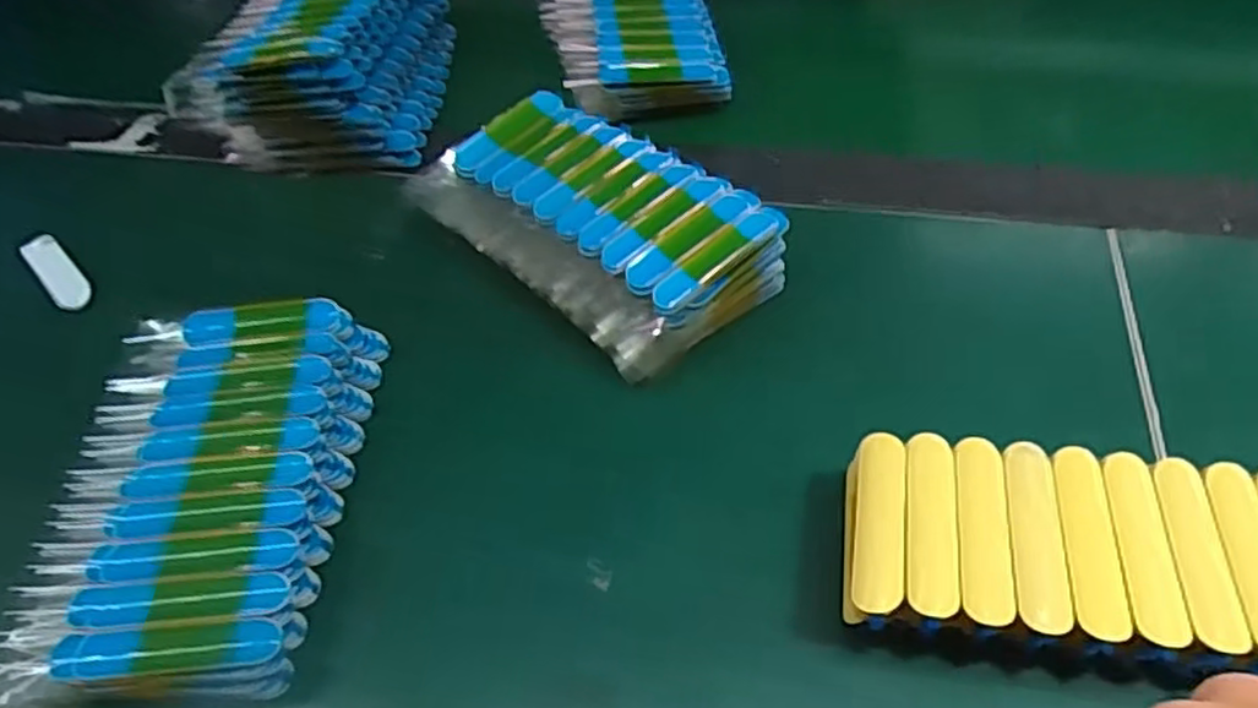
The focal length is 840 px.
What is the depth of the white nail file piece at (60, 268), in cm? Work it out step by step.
Endpoints: (33, 237), (83, 309)
Real size ≈ 4.0 cm
Apparent size = √((83 − 33)² + (309 − 237)²) = 88 px
Depth = focal length × real size / apparent size = 840 × 4.0 / 88 = 38.2 cm
